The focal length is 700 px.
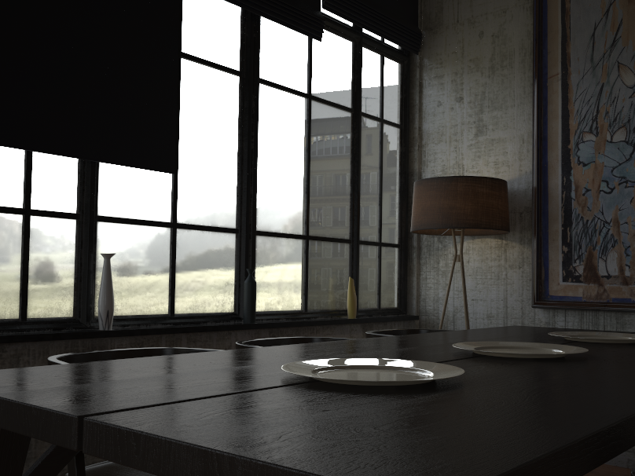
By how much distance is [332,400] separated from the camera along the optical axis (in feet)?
5.22

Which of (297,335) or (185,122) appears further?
(297,335)

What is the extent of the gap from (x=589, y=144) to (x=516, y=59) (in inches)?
38.4

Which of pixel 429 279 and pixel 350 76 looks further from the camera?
pixel 429 279

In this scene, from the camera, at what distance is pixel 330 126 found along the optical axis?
5.33 meters

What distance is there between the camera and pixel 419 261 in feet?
19.8

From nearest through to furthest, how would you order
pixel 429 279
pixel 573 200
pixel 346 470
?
pixel 346 470, pixel 573 200, pixel 429 279

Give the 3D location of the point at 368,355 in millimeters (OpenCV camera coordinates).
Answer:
(193, 440, 2593)

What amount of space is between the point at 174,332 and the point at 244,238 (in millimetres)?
869

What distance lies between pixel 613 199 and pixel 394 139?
188 centimetres

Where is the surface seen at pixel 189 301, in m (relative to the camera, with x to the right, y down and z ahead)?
(-0.78, 0.39, 4.26)

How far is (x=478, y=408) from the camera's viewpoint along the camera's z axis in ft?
4.92

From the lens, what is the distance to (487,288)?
5591mm

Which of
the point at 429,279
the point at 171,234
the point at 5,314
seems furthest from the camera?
the point at 429,279

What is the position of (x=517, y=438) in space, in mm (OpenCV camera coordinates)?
(353, 355, 1211)

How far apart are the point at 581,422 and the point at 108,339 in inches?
113

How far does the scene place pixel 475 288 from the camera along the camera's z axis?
566 centimetres

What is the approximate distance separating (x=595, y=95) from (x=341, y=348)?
3.29 m

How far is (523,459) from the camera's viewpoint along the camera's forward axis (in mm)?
1067

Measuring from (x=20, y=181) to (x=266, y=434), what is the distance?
2724mm

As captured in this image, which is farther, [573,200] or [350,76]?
[350,76]

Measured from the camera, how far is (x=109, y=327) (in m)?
3.69

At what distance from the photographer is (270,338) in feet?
11.3
